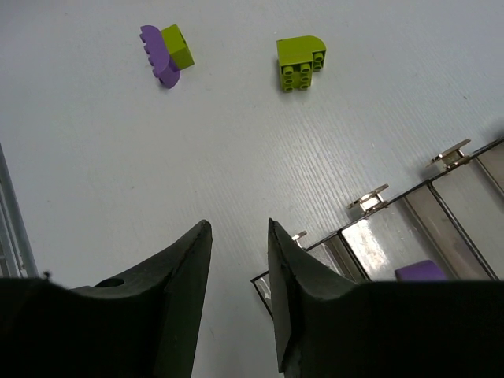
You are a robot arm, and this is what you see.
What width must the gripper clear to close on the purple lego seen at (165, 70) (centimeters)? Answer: 2.3 centimeters
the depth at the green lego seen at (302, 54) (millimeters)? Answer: 292 millimeters
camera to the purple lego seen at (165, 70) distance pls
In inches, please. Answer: 12.8 inches
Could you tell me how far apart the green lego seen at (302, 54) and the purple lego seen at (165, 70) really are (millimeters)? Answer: 143 millimeters
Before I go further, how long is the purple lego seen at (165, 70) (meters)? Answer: 0.069 meters
